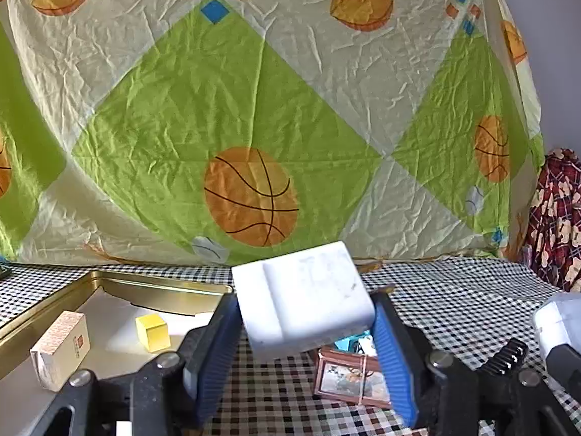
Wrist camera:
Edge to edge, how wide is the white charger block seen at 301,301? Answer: About 4.6 centimetres
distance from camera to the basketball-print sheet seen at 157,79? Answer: About 39.9 centimetres
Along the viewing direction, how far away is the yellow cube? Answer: About 25.9 centimetres
